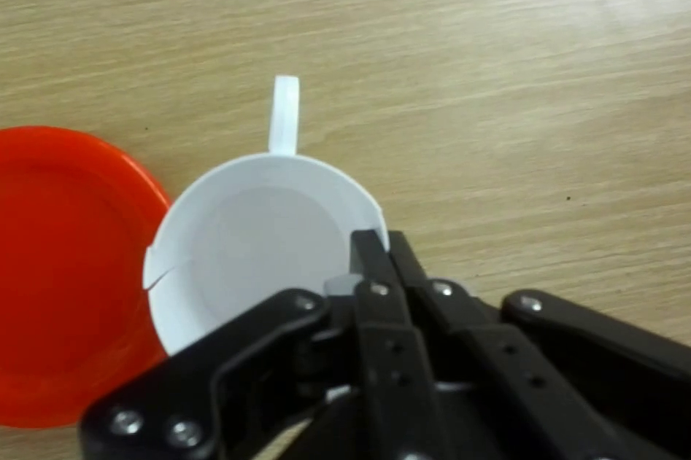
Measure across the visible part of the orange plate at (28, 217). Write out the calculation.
True size ≈ 13.6 cm
Edges: (20, 426), (26, 126)
Size in the image = √((26 - 20)² + (426 - 126)²) = 300 px
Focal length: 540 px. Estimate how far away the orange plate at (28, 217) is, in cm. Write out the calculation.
Distance = focal length · true size / size in the image = 540 · 13.6 / 300 = 24.5 cm
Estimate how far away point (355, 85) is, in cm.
26.8
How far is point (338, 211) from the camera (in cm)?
18.1
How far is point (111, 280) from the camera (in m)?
0.250
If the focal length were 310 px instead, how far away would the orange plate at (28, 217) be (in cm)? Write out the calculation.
Distance = focal length · true size / size in the image = 310 · 13.6 / 300 = 14.1 cm
